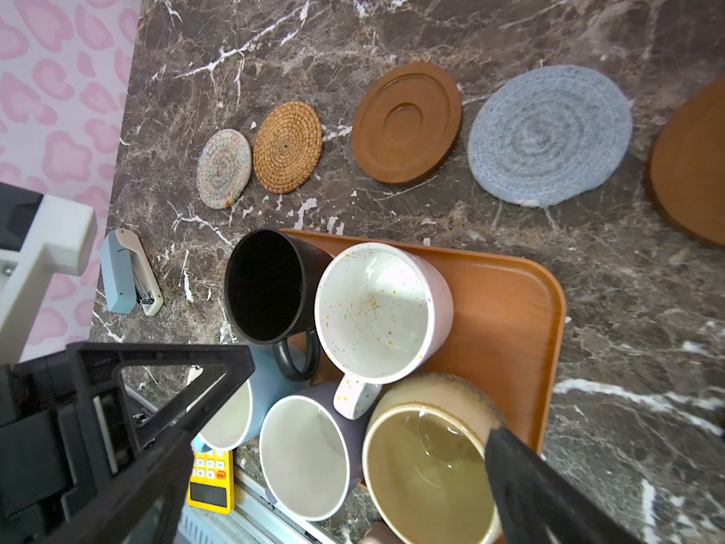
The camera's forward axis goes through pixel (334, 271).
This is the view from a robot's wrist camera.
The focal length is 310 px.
**To reach the glossy black mug, what x, y, z offset in m should be added to the fingertip position? Axes are the camera's: x forward, y left, z up.**
(0.214, 0.059, 0.056)

